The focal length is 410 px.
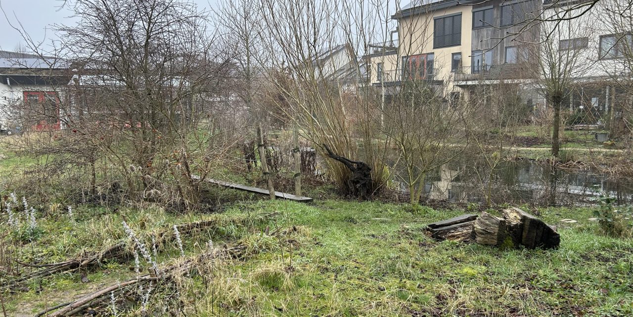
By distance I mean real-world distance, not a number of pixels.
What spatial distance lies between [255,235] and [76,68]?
6.11m

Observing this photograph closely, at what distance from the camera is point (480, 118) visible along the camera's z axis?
11516mm

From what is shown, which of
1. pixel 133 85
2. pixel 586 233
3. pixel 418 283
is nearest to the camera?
pixel 418 283

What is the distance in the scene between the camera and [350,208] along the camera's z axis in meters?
8.89

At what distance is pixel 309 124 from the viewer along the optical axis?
10.1 meters

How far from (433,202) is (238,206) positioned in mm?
5105

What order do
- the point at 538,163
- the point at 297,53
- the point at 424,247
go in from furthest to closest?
the point at 538,163, the point at 297,53, the point at 424,247

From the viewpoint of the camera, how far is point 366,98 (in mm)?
9891

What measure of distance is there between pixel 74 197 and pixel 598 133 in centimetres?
2128

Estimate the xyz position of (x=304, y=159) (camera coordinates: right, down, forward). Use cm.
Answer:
(-36, 4, 1248)

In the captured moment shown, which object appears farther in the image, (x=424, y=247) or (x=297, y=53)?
(x=297, y=53)

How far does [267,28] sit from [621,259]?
838 cm

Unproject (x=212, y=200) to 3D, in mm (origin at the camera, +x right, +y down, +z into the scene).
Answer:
(-2334, 948, 9086)

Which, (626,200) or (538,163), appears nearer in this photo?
(626,200)

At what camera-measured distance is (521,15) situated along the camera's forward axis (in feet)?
56.4

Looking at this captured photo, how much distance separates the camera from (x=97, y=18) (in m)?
7.92

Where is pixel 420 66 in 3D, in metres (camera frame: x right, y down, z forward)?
(2.70, -2.38, 10.51)

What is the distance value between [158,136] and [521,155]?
52.8 feet

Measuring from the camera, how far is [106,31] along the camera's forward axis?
791 cm

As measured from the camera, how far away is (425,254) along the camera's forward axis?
470cm

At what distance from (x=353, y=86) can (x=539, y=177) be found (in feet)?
27.5

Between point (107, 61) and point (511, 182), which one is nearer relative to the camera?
point (107, 61)

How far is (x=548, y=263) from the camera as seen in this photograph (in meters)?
4.30
